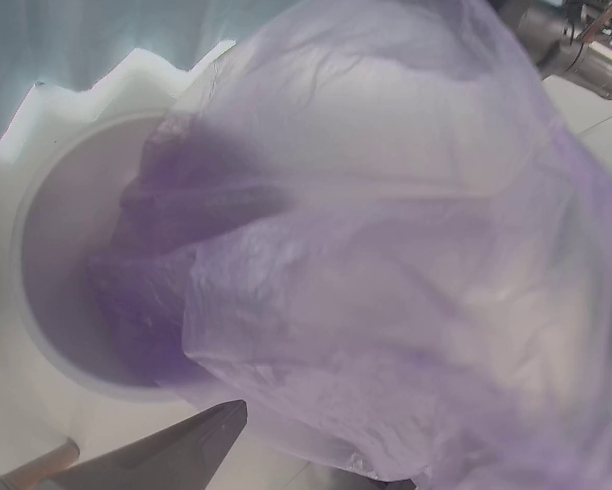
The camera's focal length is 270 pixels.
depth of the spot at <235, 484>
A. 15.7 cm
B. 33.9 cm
B. 33.9 cm

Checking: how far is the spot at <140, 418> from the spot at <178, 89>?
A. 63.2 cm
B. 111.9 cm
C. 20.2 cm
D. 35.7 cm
A. 63.2 cm

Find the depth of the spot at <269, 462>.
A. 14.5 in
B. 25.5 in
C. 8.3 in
A. 14.5 in

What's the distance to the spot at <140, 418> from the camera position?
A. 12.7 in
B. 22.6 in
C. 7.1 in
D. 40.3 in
A. 12.7 in

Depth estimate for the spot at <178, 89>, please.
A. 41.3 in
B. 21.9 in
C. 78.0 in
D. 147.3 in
B. 21.9 in

